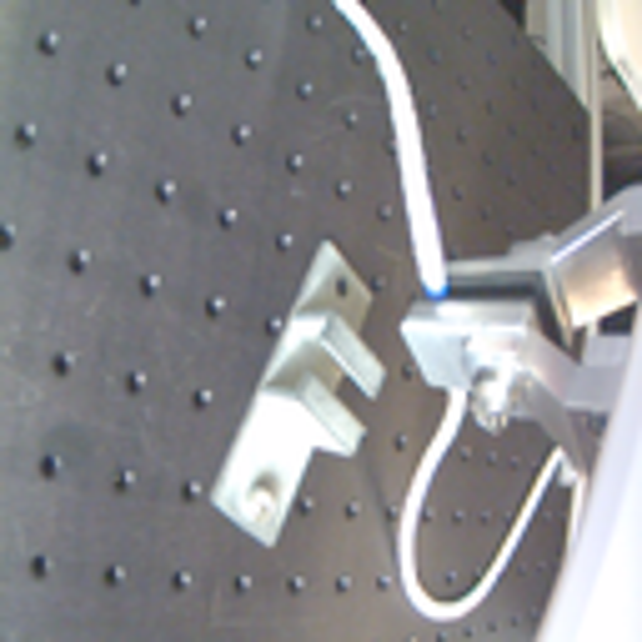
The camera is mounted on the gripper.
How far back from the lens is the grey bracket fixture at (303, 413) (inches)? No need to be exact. Roughly 7 inches
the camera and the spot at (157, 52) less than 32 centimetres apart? Yes
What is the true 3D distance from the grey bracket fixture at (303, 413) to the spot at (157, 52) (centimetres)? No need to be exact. Roughly 11 centimetres
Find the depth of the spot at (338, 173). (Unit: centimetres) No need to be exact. Roughly 22 centimetres
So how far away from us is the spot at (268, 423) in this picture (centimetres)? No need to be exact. Roughly 20 centimetres
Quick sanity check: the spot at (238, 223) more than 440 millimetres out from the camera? No
